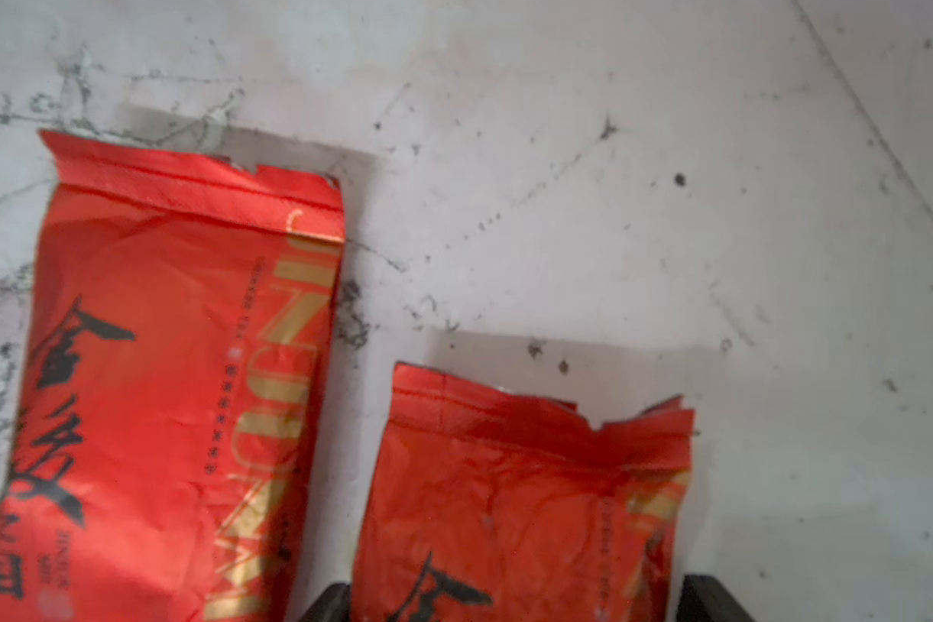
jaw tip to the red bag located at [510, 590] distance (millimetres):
22
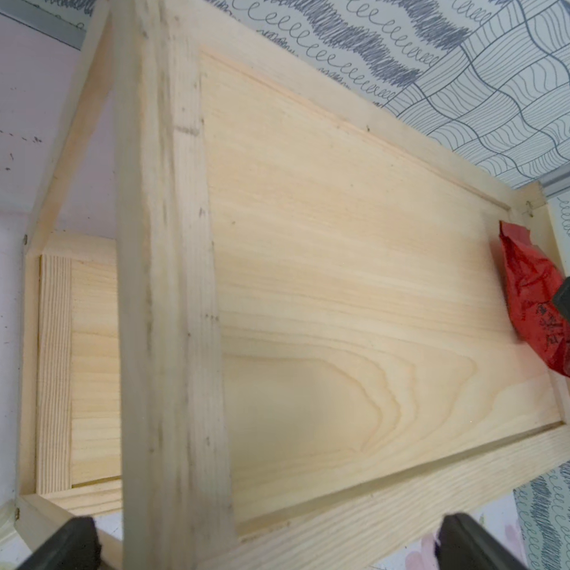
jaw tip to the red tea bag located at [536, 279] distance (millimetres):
223
